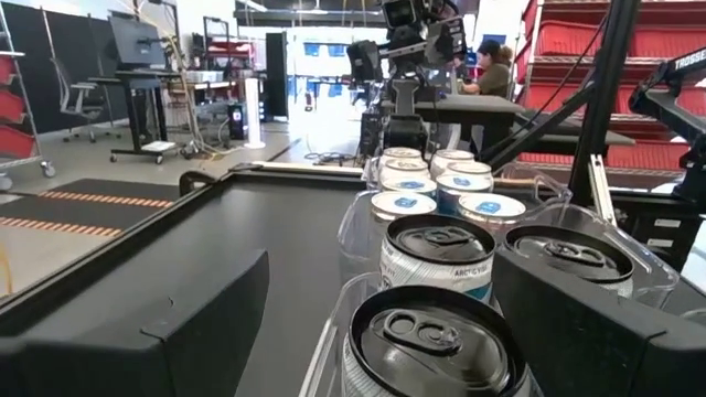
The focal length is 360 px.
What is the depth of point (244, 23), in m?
4.864
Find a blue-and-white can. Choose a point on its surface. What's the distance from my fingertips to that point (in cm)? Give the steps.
Where the fingertips would meet: pixel (389, 265), depth: about 11.0 cm
Blue-and-white can: pixel (405, 183), depth: about 32.9 cm
Forward = object depth - fingertip depth = 32.9 - 11.0 = 21.9 cm
Right of the fingertips: about 3.5 cm
Down from the fingertips: about -3.6 cm
Total distance = sqrt(forward^2 + right^2 + down^2) = sqrt(21.9^2 + 3.5^2 + (-3.6)^2) = 22.5 cm
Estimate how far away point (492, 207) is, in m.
0.279
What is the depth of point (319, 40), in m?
4.882
